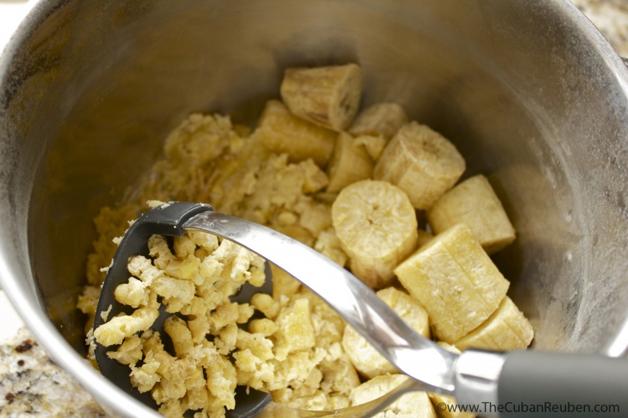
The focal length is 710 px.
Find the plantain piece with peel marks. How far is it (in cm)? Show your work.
Pixel: (453, 282)
Endpoints: (435, 237), (473, 329)
Size in the image = sqrt((473 - 435)^2 + (329 - 237)^2) = 100 px
Physical size ≈ 3.6 cm
Distance from the camera = focal length * physical size / size in the image = 710 * 3.6 / 100 = 25.6 cm
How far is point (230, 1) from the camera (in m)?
0.263
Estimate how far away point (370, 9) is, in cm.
26.7
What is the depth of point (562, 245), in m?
0.250
